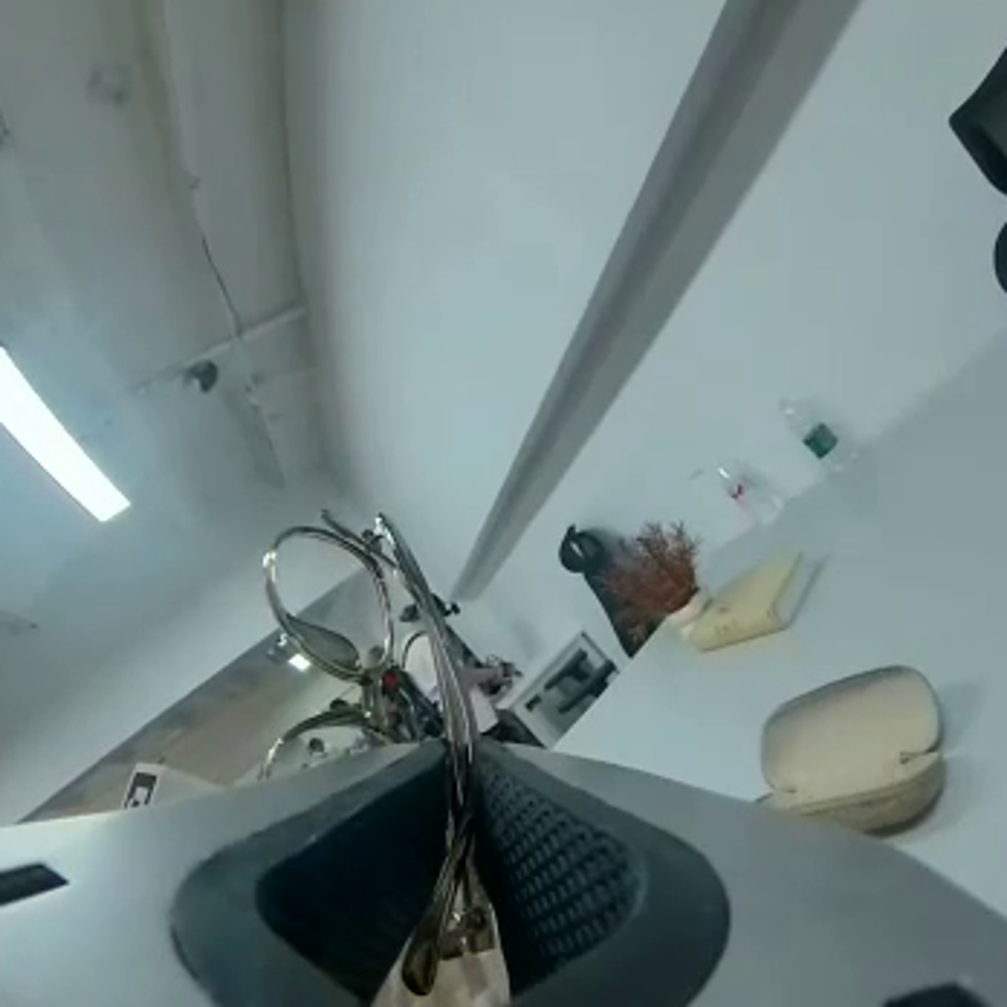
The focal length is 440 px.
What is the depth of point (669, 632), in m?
1.030
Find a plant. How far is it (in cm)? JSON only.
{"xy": [655, 571], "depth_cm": 81.3}
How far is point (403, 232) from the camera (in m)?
1.333
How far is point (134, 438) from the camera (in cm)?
217.6
